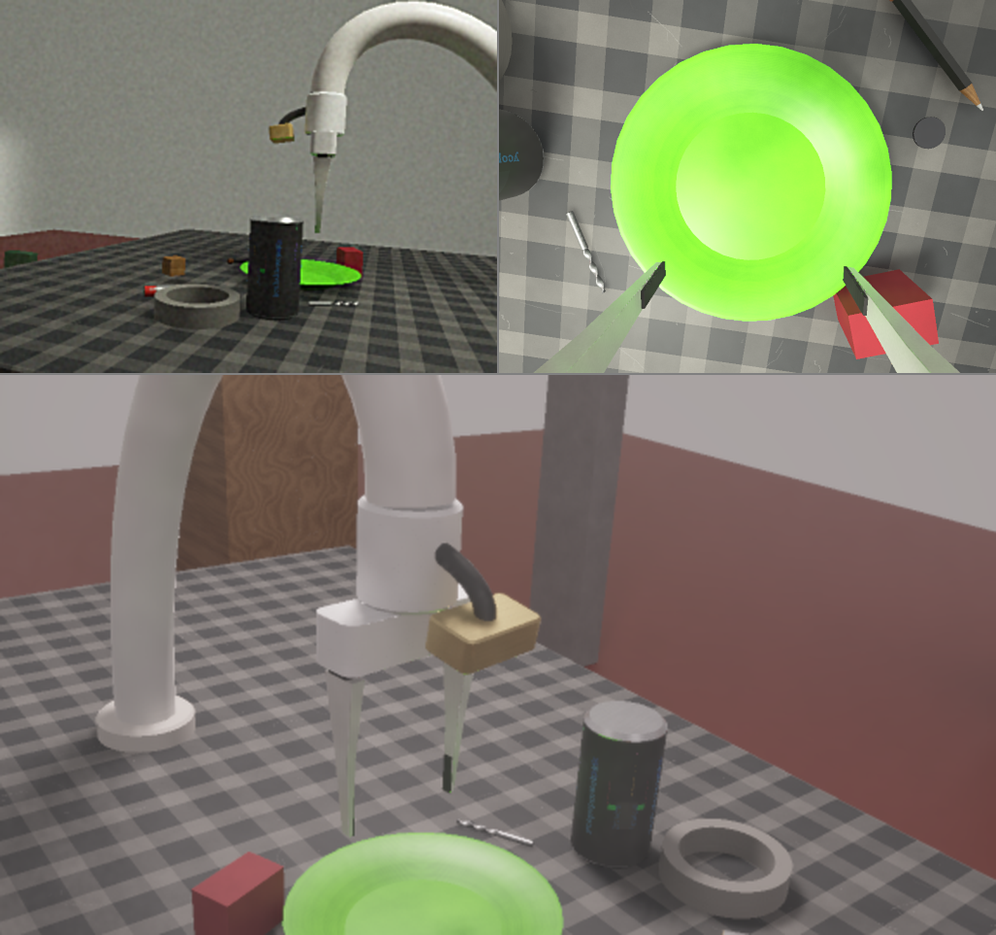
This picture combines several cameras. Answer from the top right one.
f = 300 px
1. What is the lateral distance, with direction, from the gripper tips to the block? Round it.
Approximately 0.10 metres to the right.
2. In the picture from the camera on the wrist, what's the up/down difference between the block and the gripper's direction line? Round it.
Estimate: 0.04 metres down.
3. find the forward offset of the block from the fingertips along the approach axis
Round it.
Approximately 0.05 metres.
